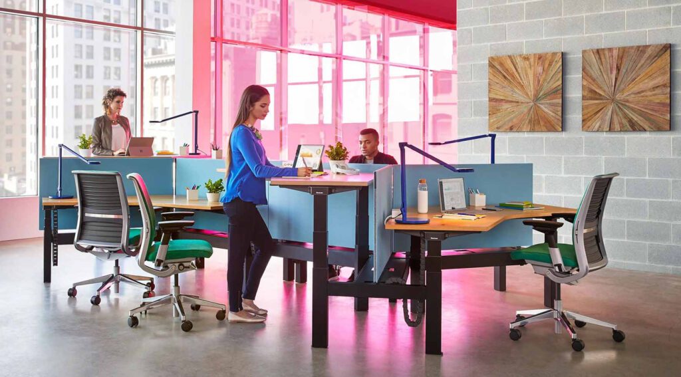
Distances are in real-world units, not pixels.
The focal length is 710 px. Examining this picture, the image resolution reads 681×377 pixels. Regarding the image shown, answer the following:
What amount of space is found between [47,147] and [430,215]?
608cm

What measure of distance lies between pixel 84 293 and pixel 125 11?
5141mm

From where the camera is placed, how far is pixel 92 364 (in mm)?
3791

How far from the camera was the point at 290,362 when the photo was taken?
3842 mm

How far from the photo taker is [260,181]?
457 centimetres

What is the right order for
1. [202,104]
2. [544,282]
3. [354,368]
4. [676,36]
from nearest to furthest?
[354,368] < [544,282] < [676,36] < [202,104]

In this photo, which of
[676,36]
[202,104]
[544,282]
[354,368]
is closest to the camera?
[354,368]

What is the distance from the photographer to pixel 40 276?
6.13 m

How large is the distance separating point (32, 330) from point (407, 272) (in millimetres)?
2376

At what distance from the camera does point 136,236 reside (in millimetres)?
5113

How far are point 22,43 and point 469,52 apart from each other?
5.31 m

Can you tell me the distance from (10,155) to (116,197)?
436cm

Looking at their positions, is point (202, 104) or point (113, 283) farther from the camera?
point (202, 104)

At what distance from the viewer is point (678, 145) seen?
6.39 m

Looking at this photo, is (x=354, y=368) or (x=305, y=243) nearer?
(x=354, y=368)

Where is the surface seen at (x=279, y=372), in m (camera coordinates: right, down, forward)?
(-0.32, 0.95, 3.69)

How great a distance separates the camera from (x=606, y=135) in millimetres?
6789

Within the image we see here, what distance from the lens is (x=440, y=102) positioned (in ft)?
45.6

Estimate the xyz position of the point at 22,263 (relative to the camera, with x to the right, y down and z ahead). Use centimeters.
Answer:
(-303, 72, 677)

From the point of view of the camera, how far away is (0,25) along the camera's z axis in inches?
328

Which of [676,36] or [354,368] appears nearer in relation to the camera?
[354,368]

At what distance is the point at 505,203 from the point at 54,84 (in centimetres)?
626

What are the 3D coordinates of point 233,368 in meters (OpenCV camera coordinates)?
(-0.57, 0.95, 3.75)
